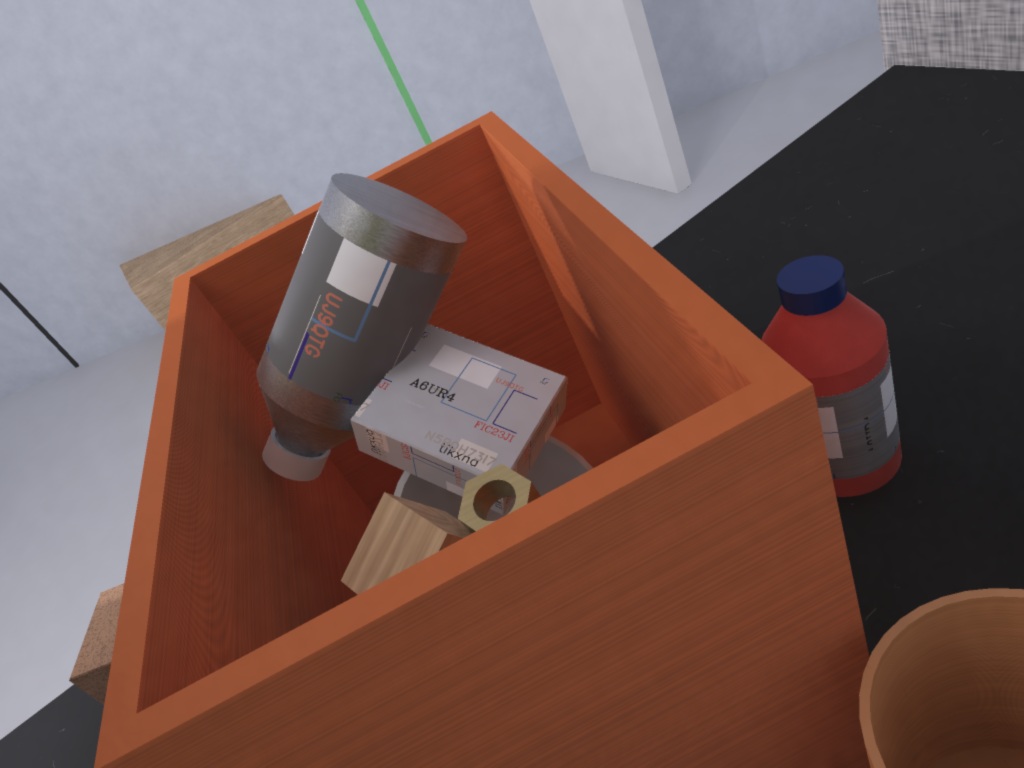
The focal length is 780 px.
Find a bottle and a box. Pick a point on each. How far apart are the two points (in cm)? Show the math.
Bottle: pixel (840, 370), depth ≈ 36.9 cm
Box: pixel (460, 412), depth ≈ 33.2 cm
Gap in the image plane ≈ 17.9 cm
Depth gap = 36.9 - 33.2 = 3.7 cm
Distance = sqrt(gap in the image plane^2 + depth gap^2) = sqrt(17.9^2 + 3.7^2) = 18.3 cm
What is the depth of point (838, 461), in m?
0.408
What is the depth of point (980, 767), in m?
0.306
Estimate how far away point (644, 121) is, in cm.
236.4
